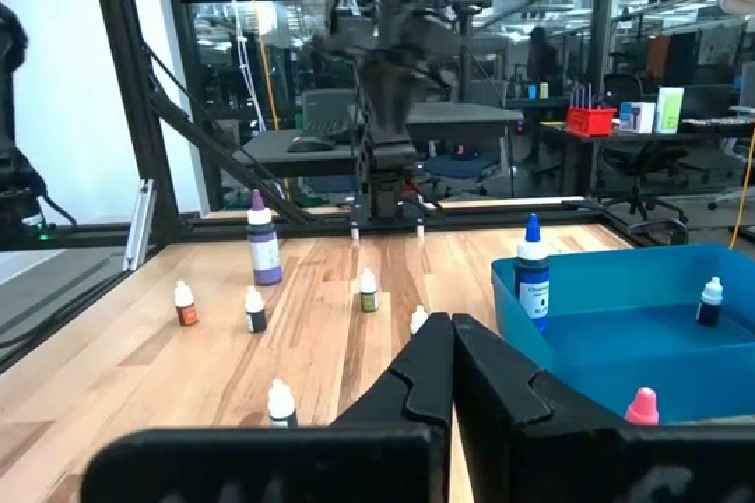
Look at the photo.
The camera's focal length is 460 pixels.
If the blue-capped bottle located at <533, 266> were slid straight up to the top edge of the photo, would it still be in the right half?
yes

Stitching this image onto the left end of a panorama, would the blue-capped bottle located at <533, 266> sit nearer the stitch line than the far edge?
yes

